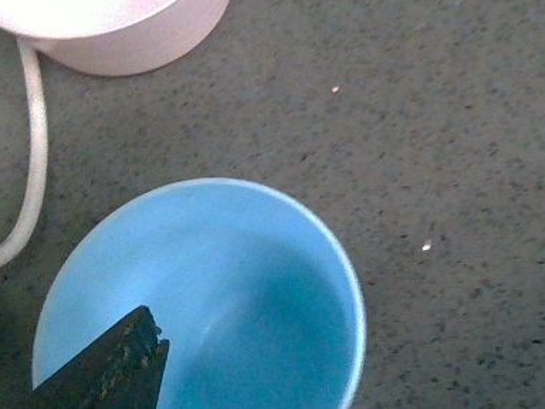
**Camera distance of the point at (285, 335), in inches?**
8.4 inches

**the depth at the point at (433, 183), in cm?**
22.7 centimetres

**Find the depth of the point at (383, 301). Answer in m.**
0.214 metres

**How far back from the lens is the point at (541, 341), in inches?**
7.8 inches

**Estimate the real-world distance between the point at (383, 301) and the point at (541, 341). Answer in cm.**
5.9 centimetres

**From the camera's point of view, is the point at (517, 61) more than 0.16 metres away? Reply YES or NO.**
YES

